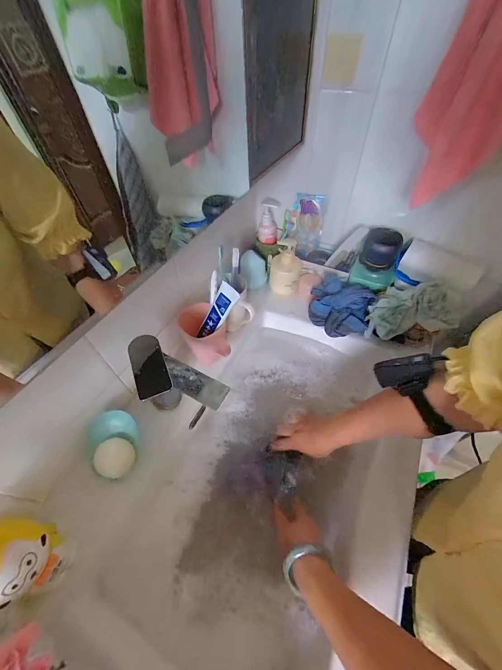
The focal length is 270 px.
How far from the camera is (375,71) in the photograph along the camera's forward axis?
0.47 meters

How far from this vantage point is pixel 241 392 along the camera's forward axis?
1.914ft

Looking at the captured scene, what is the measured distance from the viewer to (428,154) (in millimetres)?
443

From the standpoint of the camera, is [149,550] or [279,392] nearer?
[149,550]

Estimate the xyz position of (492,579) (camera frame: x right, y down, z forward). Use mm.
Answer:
(182, 184, 202)

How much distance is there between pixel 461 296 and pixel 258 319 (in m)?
0.45

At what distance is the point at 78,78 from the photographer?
1.995ft

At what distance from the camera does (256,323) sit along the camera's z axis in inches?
26.83

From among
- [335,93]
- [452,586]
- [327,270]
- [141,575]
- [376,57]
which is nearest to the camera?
[452,586]

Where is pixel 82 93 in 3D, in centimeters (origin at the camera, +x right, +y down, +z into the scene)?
(-43.7, -62.5, 69.5)

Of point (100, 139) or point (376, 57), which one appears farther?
point (100, 139)

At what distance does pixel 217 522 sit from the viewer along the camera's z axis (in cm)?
44.7

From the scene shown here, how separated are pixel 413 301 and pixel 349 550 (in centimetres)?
45.3

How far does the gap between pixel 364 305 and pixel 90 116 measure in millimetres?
897

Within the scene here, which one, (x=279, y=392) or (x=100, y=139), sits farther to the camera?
(x=100, y=139)

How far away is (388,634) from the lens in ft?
0.86

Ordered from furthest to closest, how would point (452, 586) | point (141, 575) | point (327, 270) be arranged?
1. point (327, 270)
2. point (141, 575)
3. point (452, 586)

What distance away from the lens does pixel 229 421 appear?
55.0 centimetres

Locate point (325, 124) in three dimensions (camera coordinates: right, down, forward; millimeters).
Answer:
(176, -497, 634)

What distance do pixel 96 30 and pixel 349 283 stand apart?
714 millimetres

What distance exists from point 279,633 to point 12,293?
0.70 meters

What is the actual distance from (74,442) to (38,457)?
0.151 feet

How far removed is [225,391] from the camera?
0.40 meters
